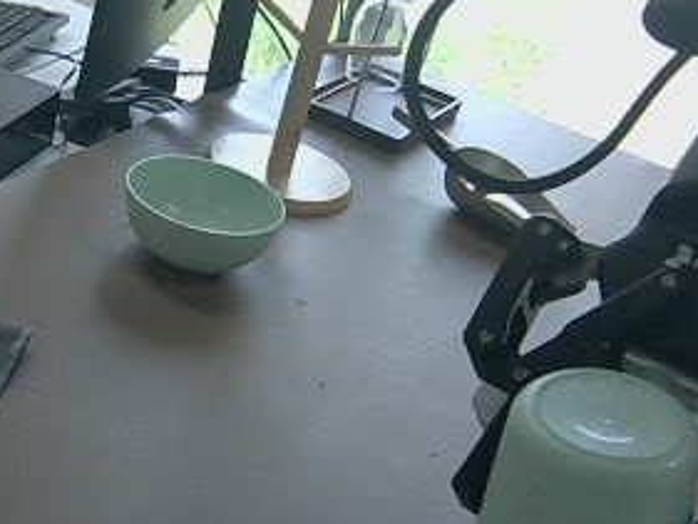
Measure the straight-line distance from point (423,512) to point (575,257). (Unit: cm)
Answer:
About 35.6 centimeters
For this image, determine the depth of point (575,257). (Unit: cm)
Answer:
About 43.0 centimeters
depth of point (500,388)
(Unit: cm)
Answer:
About 41.4 centimeters
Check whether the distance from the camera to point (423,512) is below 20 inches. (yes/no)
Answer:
No
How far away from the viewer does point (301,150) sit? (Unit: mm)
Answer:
About 1186 millimeters
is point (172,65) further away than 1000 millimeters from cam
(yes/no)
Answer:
Yes
